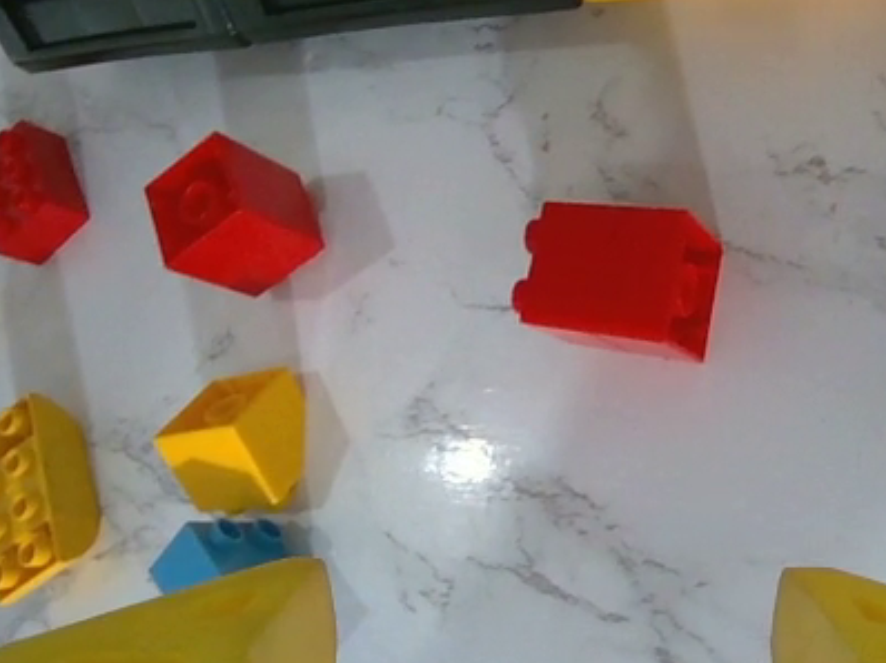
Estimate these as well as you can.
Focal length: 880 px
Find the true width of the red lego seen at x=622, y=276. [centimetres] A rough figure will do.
3 cm.

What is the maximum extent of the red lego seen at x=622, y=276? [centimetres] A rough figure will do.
5 cm.

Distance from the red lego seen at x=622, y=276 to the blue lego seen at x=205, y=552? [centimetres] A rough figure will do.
14 cm.

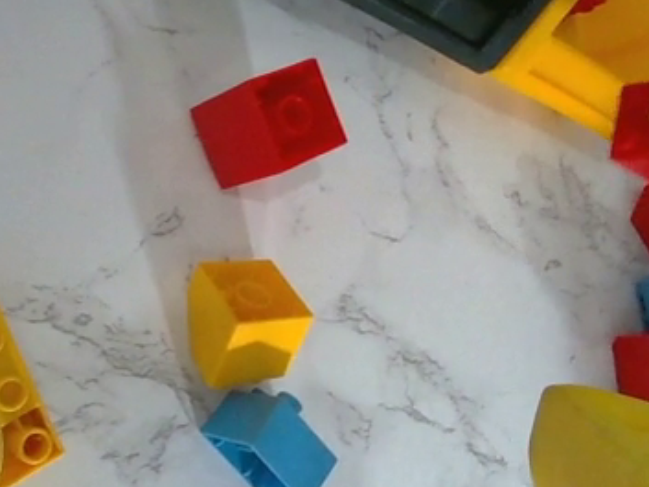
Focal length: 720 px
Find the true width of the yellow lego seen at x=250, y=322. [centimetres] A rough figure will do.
4 cm.

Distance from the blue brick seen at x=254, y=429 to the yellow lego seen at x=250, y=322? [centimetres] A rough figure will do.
3 cm.

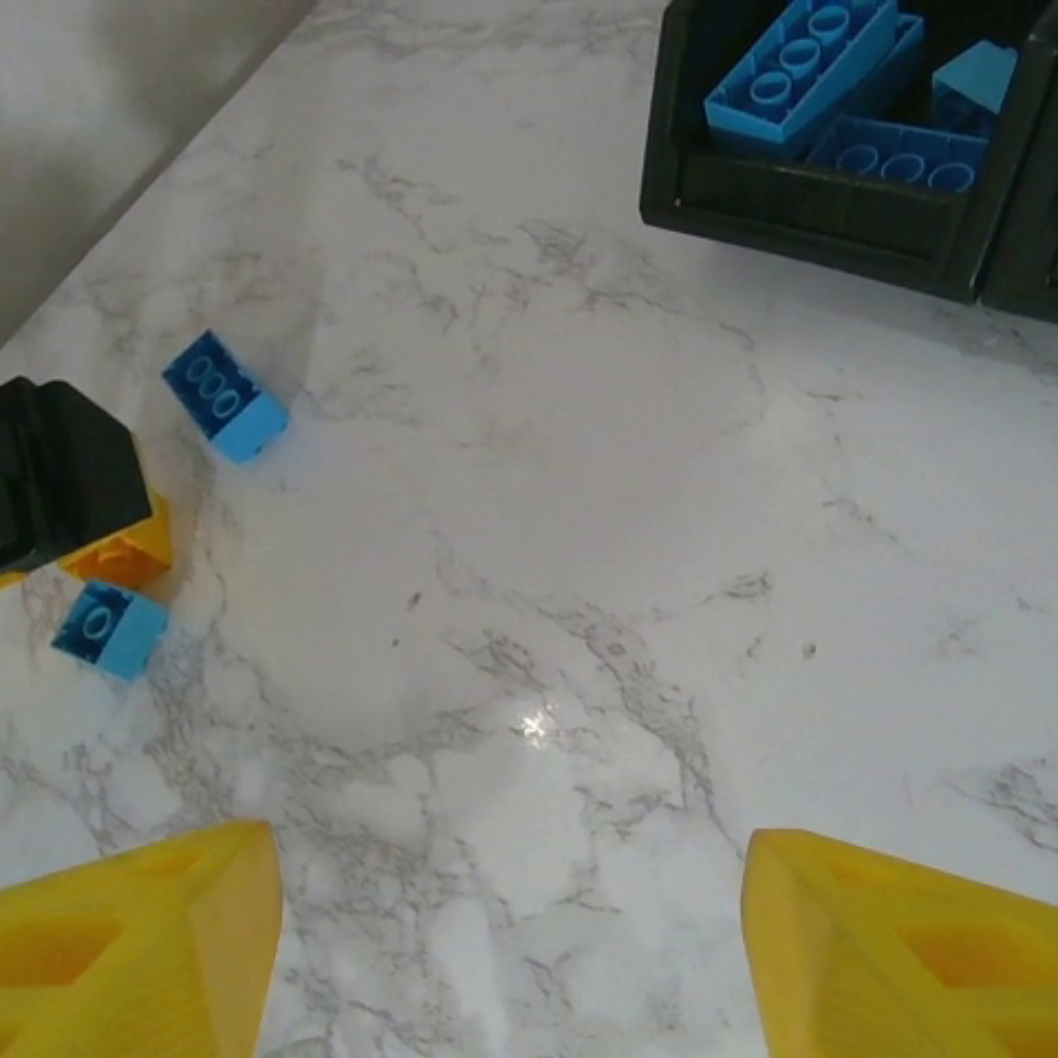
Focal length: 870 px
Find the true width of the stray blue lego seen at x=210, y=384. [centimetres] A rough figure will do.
3 cm.

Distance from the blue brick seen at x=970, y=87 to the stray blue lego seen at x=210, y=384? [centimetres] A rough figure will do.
31 cm.

